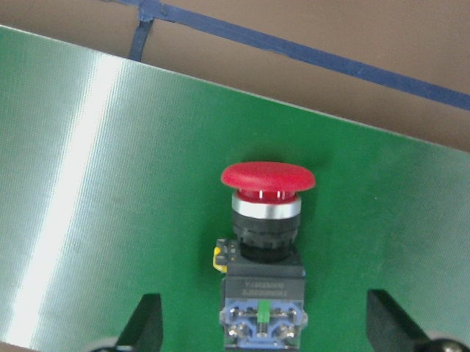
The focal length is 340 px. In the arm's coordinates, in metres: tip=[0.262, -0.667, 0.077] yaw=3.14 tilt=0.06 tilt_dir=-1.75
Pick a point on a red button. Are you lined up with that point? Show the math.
Red button: pixel (260, 181)
Where the gripper would land: (261, 298)
Offset right in the picture ≈ 0.000 m
Offset up in the picture ≈ 0.056 m
Picture right, in the arm's axes = (cos(yaw), sin(yaw)) = (cos(3.14), sin(3.14)) = (-1.000, 0.002)
Picture up, in the arm's axes = (-sin(yaw), cos(yaw)) = (-0.002, -1.000)
Move = offset right × picture right + offset up × picture up = 0.000 × (-1.000, 0.002) + 0.056 × (-0.002, -1.000) = (0.000, -0.056) m
New position = tip + move = (0.262, -0.667) + (0.000, -0.056) = (0.262, -0.723) m
Length of the move = √(0.000² + (-0.056)²) = 0.056 m
Lined up (within 0.02 m)? 0.056 ≥ 0.02, so no
